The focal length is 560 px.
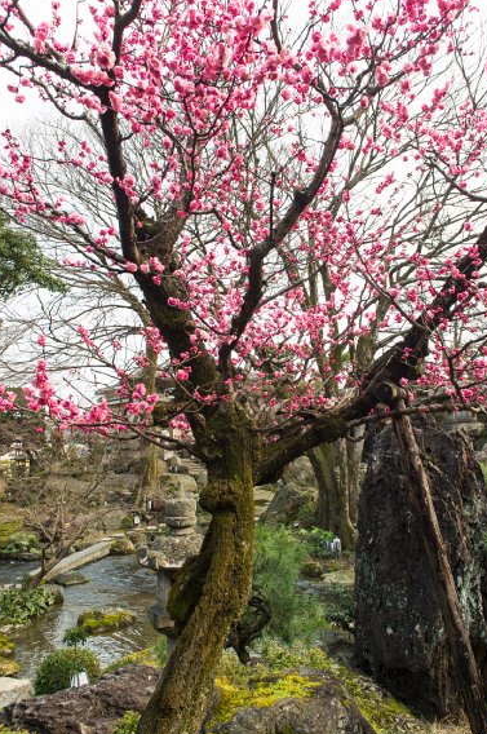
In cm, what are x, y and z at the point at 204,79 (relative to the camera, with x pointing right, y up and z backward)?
(-21, 158, -307)

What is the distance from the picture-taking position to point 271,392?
22.7 ft

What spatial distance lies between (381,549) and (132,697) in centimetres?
315

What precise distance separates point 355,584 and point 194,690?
4280 millimetres

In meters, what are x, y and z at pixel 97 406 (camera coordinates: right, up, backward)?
(-1.00, -0.27, -3.88)

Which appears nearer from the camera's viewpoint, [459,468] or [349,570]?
[459,468]

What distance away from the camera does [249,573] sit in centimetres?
386

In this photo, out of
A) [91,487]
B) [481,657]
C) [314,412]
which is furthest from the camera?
[91,487]

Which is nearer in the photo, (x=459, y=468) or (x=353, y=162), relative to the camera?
(x=459, y=468)

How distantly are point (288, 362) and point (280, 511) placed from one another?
31.3 feet

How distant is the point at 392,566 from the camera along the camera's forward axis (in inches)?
256

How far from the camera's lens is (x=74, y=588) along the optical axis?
1245 cm

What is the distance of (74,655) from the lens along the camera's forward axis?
7079mm

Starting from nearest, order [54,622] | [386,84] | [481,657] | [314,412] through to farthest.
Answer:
[386,84], [314,412], [481,657], [54,622]

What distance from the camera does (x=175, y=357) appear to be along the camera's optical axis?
459cm

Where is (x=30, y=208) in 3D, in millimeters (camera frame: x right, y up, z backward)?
(-1554, 1155, -4102)

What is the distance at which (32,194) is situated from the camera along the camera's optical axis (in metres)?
3.83

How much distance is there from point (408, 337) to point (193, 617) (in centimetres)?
272

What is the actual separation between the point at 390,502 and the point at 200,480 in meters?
16.9

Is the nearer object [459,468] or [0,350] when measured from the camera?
[459,468]

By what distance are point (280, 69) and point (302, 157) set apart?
192 cm

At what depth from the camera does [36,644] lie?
9.43 meters

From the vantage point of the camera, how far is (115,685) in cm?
531
